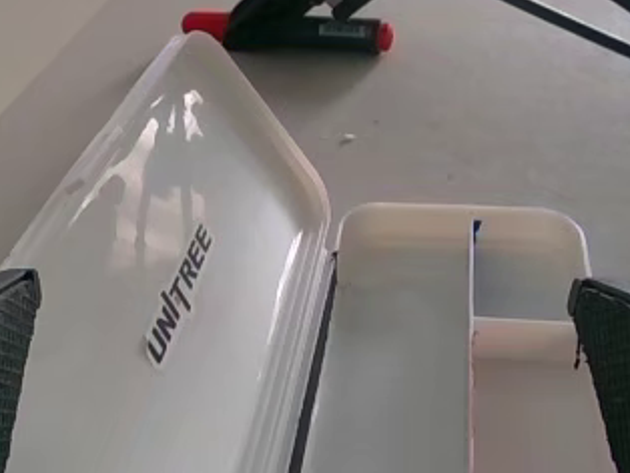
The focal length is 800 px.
The front-to-back separation from the spot at pixel x=125, y=399 back to the spot at pixel x=462, y=217 is 5 inches.
The spot at pixel x=309, y=333 is at a depth of 11 inches.
The spot at pixel x=510, y=115 is at a depth of 16 inches.
The spot at pixel x=608, y=109 and the spot at pixel x=123, y=179 differ in depth, and the closer of them is the spot at pixel x=123, y=179.
The distance between the lens and the spot at pixel x=69, y=207 is 8 inches.
